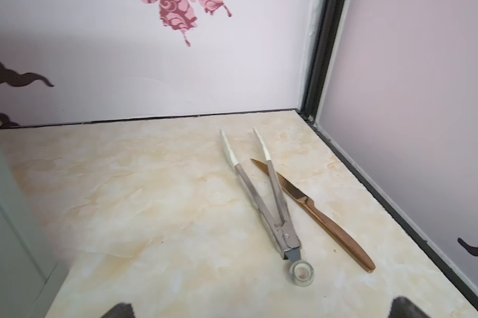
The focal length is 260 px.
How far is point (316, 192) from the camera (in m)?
0.37
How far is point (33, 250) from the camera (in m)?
0.20
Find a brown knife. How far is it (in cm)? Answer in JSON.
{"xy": [304, 200], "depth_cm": 34.9}
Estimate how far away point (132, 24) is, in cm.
44.0
